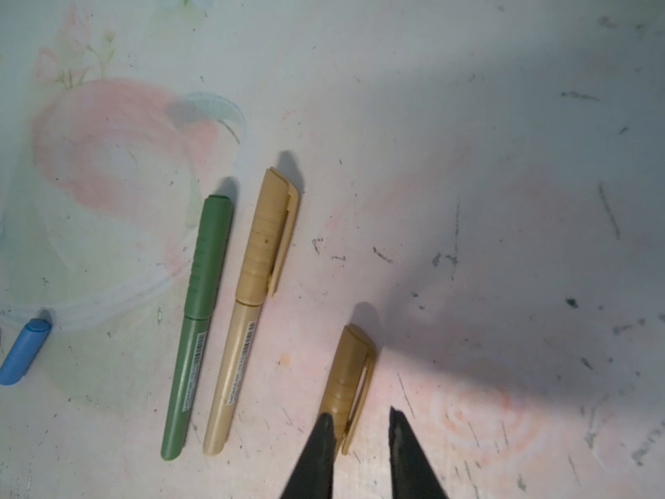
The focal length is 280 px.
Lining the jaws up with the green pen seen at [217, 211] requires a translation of 66 millimetres left and 47 millimetres up.
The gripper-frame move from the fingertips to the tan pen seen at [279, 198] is 33 millimetres left, 55 millimetres up and 63 millimetres forward.
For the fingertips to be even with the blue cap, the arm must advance 93 millimetres.
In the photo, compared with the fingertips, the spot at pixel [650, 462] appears lower.
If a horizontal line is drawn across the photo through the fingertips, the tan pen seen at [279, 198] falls above it.
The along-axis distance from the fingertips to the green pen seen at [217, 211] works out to 72 millimetres.
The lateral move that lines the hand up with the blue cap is 220 millimetres left.
